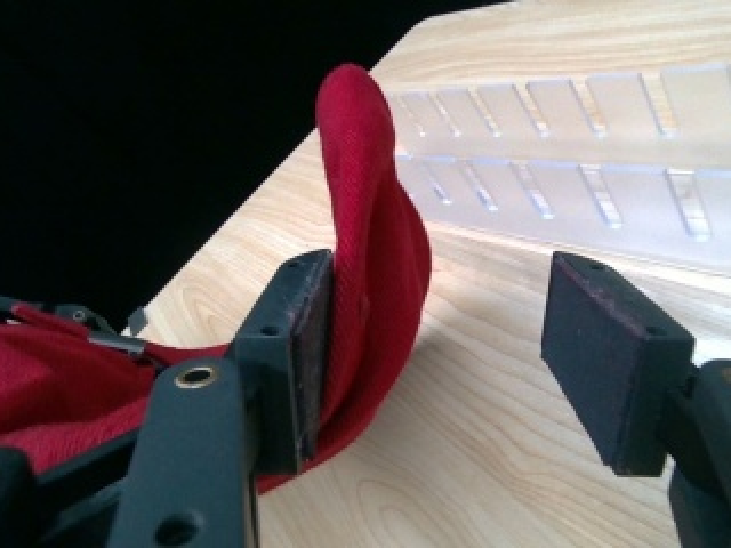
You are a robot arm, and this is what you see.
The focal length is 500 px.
What is the depth value of the spot at pixel (320, 521)?
Options: 0.453 meters | 0.264 meters
Answer: 0.264 meters
Guess how far the spot at pixel (613, 46) is from the lens.
Options: 0.651 meters | 1.149 meters | 0.209 meters | 0.369 meters
Answer: 0.369 meters
Farther one, the spot at pixel (624, 288) or the spot at pixel (71, 85)?
Options: the spot at pixel (624, 288) | the spot at pixel (71, 85)
Answer: the spot at pixel (71, 85)
How far is the spot at pixel (654, 35) from me, looking through this camera?
Options: 0.170 meters | 0.349 meters
Answer: 0.349 meters
I want to know how far the spot at pixel (51, 519) is from the camera.
Options: 0.066 meters | 0.151 meters | 0.043 meters | 0.100 meters
Answer: 0.066 meters
How far back from the lens is the spot at pixel (521, 78)?
Options: 1.084 meters | 0.413 meters | 0.669 meters
Answer: 0.413 meters
